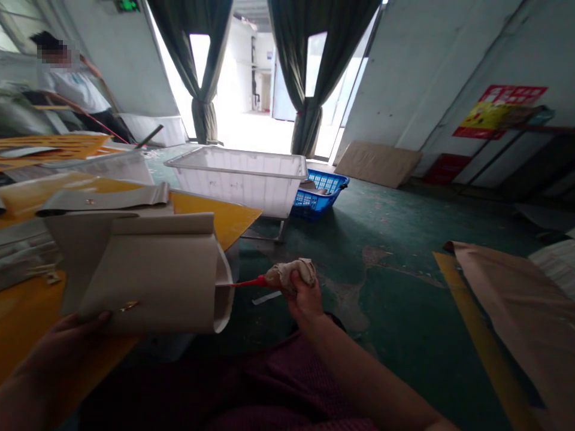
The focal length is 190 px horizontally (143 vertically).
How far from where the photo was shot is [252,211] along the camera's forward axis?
0.713 meters

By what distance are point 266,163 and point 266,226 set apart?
658mm

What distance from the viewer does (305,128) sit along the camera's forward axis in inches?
126.99

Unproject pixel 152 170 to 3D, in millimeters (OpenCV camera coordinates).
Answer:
(-1896, -848, 2619)

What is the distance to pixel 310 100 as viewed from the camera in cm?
291.1

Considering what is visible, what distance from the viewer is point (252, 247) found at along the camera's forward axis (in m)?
1.363

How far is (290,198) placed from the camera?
1.049 m

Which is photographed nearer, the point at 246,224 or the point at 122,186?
the point at 246,224

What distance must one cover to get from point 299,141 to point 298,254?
2954mm

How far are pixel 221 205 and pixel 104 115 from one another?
3.552 meters

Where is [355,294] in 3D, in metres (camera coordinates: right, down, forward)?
(0.388, 0.607, 1.101)

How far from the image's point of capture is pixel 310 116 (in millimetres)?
3091

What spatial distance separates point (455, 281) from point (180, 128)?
5.479 m

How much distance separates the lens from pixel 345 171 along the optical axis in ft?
10.606

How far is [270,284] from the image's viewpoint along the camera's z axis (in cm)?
38.1

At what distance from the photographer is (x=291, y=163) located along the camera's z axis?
4.449 feet

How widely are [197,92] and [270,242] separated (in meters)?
3.884

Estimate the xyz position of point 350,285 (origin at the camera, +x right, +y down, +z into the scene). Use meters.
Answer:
(0.378, 0.565, 1.158)

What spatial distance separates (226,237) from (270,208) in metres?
0.566
